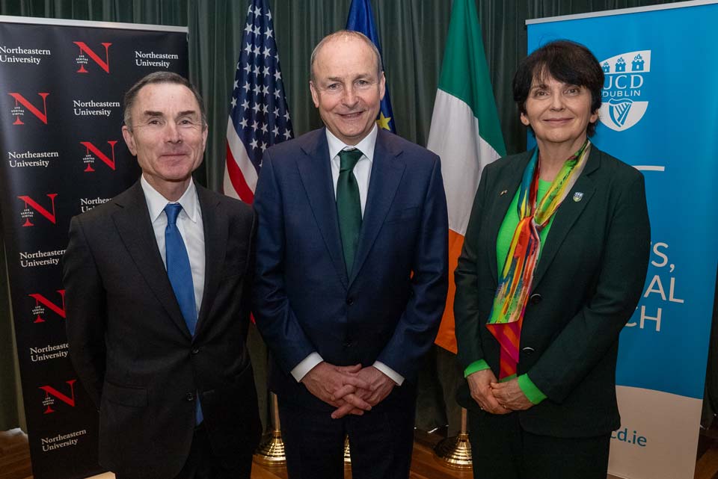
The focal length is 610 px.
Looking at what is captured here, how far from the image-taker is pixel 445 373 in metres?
3.80

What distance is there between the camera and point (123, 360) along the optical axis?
62.8 inches

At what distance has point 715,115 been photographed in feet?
8.77

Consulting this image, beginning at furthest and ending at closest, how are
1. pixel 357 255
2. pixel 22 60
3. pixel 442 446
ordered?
pixel 442 446 > pixel 22 60 > pixel 357 255

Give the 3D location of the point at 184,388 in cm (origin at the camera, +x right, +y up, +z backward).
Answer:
(-46, -39, -162)

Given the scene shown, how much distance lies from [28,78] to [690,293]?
3078 millimetres

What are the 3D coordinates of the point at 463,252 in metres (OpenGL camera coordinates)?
(0.33, -0.04, -1.95)

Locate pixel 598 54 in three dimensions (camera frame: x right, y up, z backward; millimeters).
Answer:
(1147, 887, -2936)

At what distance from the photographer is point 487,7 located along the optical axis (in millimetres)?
3885

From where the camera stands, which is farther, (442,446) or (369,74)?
(442,446)

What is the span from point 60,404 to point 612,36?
3.13 metres

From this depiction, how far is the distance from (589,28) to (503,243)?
5.54 ft

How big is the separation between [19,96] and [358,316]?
1887mm

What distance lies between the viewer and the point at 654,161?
2.81 metres

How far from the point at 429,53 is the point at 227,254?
2495 millimetres

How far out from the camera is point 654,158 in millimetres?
2811

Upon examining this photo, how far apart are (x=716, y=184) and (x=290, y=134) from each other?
2032 mm

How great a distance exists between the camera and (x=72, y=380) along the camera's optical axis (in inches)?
115

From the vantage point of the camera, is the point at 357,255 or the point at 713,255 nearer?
the point at 357,255

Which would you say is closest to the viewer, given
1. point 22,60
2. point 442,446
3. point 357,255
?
point 357,255

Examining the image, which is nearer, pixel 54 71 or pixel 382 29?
pixel 54 71

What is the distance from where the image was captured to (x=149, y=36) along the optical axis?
2883mm

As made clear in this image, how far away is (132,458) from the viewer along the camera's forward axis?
1.62 m
